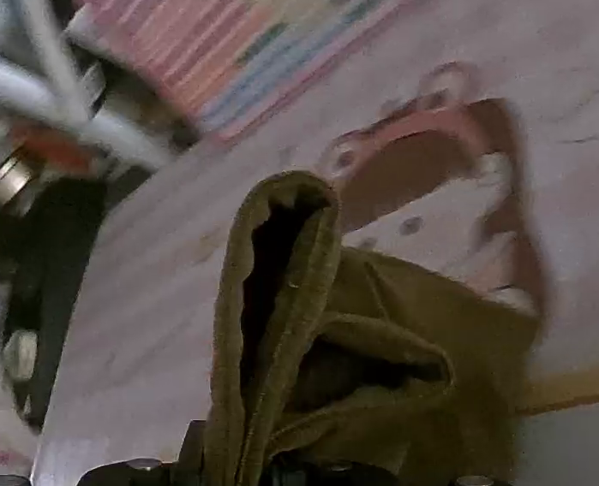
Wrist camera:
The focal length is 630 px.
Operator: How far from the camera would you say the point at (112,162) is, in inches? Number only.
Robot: 34.8
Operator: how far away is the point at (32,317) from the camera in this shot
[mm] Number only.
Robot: 799
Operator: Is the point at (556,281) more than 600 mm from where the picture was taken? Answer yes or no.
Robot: no
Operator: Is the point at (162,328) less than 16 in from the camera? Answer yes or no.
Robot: no
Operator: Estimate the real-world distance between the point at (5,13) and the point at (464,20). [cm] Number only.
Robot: 54.8
